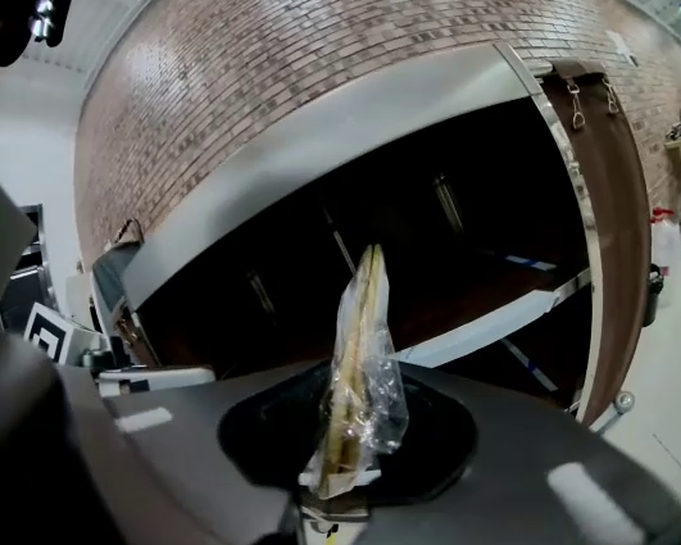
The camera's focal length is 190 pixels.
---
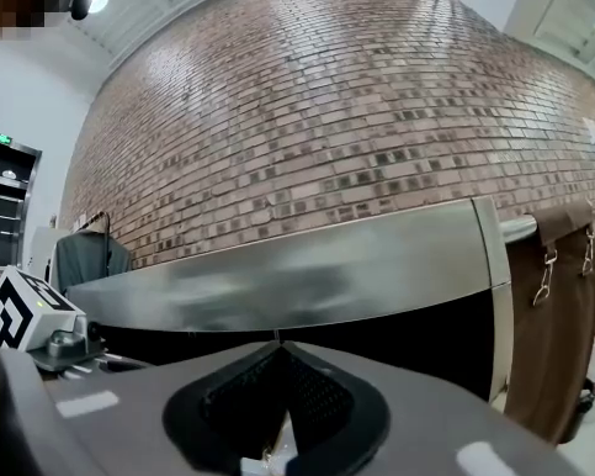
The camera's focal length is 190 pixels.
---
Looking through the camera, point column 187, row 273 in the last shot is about 0.18 m away.
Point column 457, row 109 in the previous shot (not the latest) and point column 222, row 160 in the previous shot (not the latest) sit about 0.95 m from each other.
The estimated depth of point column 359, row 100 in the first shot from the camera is 0.15 m.
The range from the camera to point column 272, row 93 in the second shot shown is 0.83 m.
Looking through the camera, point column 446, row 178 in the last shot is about 0.61 m away.
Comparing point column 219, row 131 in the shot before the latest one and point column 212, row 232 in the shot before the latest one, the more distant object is point column 219, row 131 in the shot before the latest one.
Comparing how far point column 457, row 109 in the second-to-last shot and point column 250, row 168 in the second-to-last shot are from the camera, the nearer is point column 457, row 109 in the second-to-last shot.
